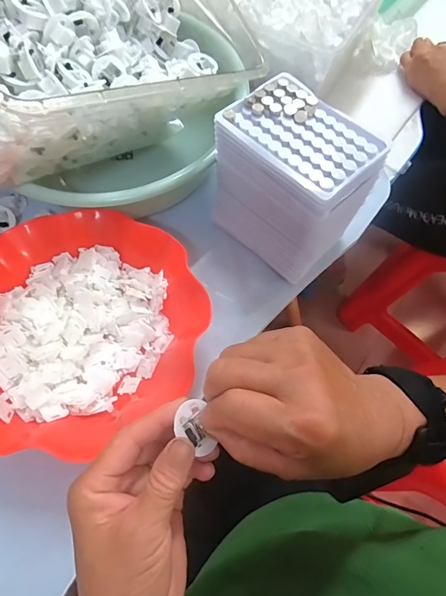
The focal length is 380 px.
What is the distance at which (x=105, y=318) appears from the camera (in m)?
0.374

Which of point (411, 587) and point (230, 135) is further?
point (230, 135)

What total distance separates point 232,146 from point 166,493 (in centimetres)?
28.0

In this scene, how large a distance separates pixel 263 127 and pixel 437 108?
437 mm

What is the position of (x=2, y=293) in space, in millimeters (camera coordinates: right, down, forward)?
(-215, -5, 373)

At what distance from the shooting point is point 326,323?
120.7cm

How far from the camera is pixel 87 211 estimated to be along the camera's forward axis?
0.379 meters

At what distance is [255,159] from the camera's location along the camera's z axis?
332 mm

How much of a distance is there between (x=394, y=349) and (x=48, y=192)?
3.150 feet

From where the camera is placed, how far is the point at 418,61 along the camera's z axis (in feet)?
1.996

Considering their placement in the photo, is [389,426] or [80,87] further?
[80,87]

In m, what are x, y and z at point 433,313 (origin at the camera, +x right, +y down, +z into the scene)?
(0.718, 0.052, 1.307)

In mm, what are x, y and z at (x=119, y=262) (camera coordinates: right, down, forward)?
(-108, -37, 399)

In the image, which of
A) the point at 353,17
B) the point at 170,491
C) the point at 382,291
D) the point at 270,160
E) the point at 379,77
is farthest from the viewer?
the point at 382,291

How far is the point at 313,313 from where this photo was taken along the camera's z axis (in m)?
1.207

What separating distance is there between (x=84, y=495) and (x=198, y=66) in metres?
0.416

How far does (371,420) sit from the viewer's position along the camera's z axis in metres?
0.213

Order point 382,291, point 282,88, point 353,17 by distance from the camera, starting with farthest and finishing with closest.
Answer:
1. point 382,291
2. point 353,17
3. point 282,88

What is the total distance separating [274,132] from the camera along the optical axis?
0.340 metres

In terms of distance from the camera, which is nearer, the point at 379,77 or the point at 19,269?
the point at 19,269

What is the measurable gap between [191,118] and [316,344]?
0.402 metres

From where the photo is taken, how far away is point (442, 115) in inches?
24.01

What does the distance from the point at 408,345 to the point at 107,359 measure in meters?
0.873
